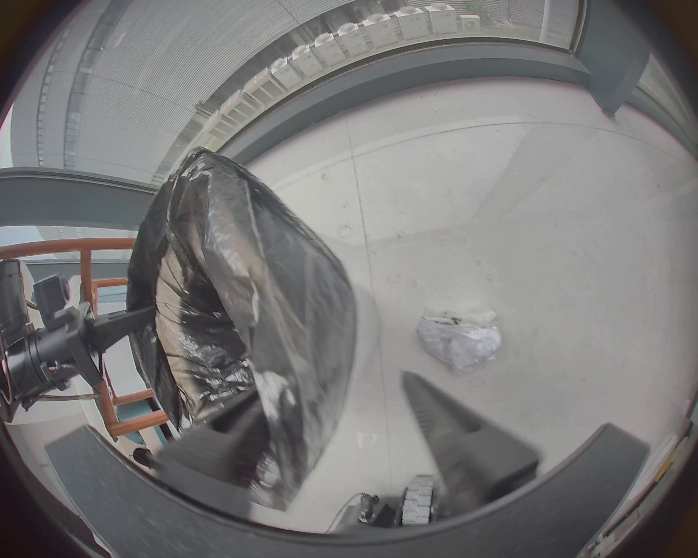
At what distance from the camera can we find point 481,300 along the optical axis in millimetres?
265

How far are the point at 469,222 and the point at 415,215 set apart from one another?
0.09m

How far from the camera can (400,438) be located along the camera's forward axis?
322 mm

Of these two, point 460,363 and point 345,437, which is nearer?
point 460,363

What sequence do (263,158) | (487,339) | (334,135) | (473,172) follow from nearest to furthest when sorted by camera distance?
1. (487,339)
2. (473,172)
3. (334,135)
4. (263,158)

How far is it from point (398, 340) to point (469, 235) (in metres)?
0.22

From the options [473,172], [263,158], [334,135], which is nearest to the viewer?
[473,172]

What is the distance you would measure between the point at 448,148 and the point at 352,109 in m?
0.24

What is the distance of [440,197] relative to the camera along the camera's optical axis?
285mm

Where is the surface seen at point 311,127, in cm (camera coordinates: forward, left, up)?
(38.6, 9.1, 37.7)

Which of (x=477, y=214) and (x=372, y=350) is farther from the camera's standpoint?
(x=372, y=350)

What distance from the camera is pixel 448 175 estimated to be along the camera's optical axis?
10.90 inches

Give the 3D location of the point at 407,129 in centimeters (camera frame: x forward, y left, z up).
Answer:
(29.9, -11.7, 29.3)

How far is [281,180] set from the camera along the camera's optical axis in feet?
1.38

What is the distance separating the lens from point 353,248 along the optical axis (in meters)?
0.35

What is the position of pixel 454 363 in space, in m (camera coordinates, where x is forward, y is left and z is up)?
(0.242, -0.158, -0.124)

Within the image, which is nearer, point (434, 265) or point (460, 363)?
point (460, 363)

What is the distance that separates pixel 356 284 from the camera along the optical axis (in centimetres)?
35.1

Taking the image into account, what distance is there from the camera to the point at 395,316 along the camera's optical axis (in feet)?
1.06

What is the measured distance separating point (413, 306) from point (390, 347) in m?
0.09

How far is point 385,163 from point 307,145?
8.16 inches

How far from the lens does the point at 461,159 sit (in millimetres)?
265

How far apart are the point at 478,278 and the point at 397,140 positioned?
11.57 inches
